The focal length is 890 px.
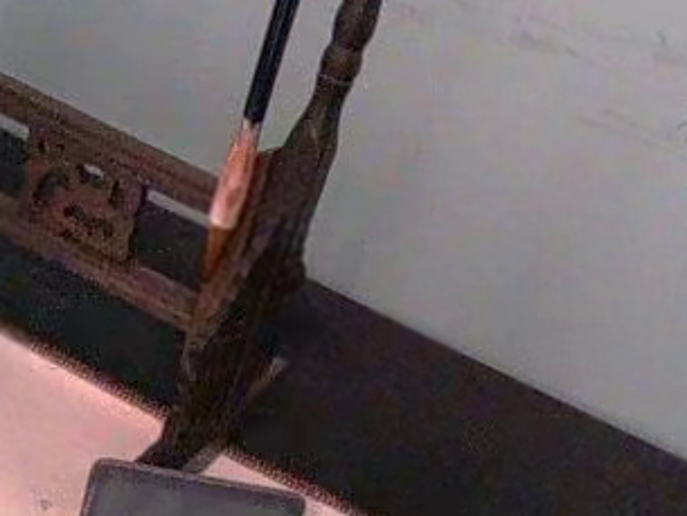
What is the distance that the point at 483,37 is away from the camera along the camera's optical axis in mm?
418

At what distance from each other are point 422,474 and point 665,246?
0.163 m

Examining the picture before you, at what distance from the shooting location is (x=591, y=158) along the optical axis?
41.7cm

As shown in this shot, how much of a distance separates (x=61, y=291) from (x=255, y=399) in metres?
0.109

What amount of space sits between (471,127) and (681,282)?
0.129 m

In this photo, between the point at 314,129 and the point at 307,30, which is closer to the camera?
the point at 314,129

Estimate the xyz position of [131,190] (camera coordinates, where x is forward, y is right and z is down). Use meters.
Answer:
(0.322, -0.073, -0.024)

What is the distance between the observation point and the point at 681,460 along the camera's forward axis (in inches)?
17.33

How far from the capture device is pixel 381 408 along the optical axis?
407mm

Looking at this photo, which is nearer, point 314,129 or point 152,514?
point 152,514

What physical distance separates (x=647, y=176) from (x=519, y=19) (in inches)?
3.78

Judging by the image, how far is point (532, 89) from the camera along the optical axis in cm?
41.7

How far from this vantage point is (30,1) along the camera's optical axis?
50.9 cm

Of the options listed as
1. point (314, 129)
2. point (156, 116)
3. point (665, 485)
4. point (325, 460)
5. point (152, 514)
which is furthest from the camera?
point (156, 116)

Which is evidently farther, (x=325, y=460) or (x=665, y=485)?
(x=665, y=485)

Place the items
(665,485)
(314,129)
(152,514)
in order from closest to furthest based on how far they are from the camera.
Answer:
(152,514) → (314,129) → (665,485)

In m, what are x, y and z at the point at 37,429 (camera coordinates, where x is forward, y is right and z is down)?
(0.333, -0.109, 0.062)

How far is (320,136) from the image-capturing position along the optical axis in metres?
0.285

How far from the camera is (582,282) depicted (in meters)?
0.439

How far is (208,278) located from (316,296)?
0.175m

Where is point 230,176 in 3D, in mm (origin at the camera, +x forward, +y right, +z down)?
(289, -35, -26)

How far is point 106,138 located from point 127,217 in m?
0.028

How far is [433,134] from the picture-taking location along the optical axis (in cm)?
44.4
